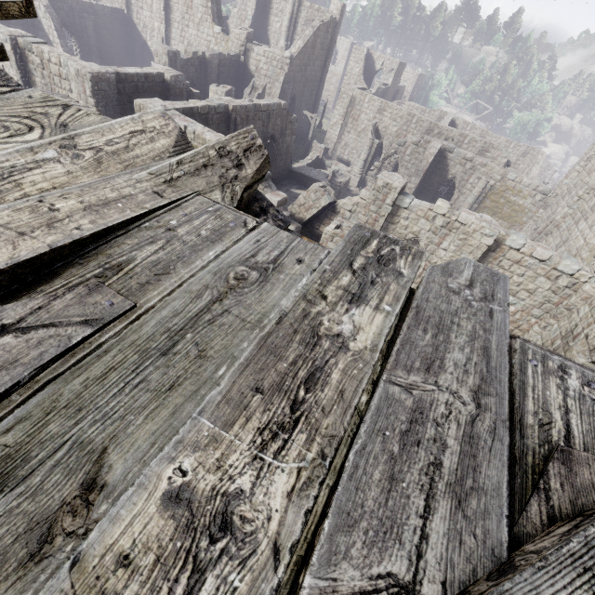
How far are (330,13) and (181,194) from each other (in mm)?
40642

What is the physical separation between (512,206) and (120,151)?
96.0 feet

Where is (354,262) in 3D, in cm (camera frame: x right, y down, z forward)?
(38, -23, 200)

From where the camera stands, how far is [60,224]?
176cm

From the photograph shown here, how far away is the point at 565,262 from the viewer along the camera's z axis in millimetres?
12406

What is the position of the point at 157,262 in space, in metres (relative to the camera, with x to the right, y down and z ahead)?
(-0.83, -0.21, 1.77)

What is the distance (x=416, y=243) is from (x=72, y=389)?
53.1 ft

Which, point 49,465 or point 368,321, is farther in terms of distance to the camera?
point 368,321

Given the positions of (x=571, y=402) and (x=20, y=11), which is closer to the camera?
(x=571, y=402)

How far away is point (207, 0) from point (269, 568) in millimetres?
39635

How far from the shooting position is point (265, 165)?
2.60 m

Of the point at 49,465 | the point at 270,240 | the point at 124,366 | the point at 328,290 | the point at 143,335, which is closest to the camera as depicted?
the point at 49,465

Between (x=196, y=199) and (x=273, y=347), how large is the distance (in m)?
1.49

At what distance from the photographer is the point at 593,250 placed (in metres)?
14.0

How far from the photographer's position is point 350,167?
2897 centimetres

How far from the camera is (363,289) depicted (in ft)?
5.99

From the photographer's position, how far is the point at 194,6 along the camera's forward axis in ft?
92.4

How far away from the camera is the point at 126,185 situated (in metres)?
2.22

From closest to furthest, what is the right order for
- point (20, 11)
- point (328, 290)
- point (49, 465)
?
point (49, 465) → point (328, 290) → point (20, 11)

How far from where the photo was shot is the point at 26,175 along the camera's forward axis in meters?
2.16

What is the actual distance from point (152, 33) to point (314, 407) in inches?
1730

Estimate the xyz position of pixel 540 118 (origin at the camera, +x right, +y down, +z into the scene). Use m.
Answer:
(59.76, -43.99, 73.12)

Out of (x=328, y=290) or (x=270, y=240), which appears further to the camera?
(x=270, y=240)
